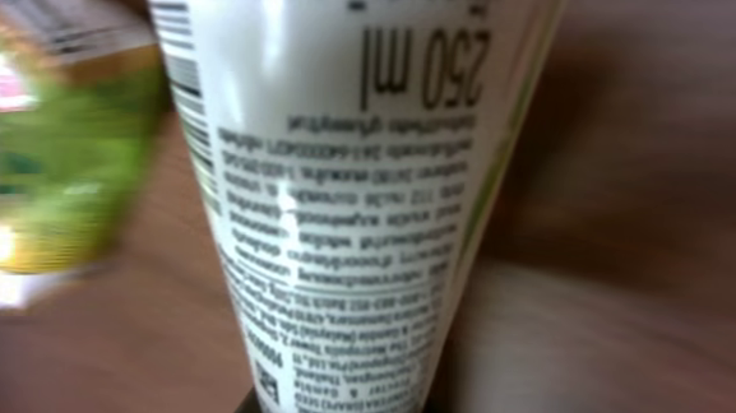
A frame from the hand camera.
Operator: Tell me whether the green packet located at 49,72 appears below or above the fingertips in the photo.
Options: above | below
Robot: above
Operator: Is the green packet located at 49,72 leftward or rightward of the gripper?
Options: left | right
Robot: left
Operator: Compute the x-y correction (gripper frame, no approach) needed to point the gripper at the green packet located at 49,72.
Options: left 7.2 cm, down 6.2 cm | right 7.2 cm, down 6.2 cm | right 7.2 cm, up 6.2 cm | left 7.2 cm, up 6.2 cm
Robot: left 7.2 cm, up 6.2 cm
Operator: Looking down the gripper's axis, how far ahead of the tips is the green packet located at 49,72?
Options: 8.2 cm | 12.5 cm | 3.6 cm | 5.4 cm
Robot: 3.6 cm
